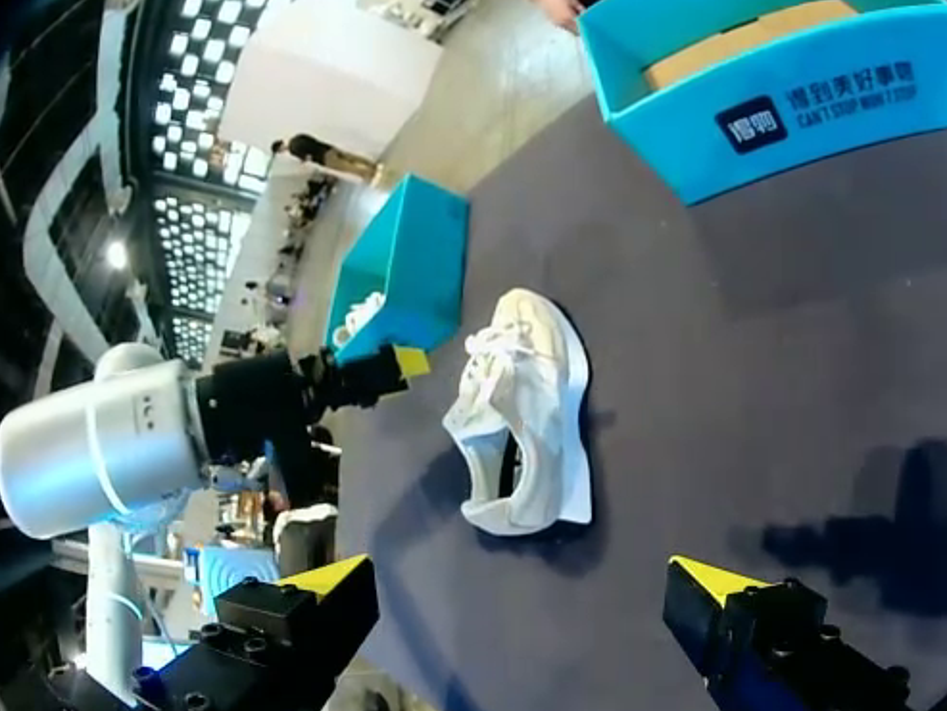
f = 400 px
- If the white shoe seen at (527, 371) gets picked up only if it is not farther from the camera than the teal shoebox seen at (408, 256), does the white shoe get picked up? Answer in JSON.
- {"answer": "yes"}
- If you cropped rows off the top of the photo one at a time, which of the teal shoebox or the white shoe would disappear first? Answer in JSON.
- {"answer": "the teal shoebox"}
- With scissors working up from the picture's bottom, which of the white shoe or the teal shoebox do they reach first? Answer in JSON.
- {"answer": "the white shoe"}
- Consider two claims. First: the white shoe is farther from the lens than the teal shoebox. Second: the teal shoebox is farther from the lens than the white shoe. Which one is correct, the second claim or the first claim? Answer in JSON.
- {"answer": "the second claim"}
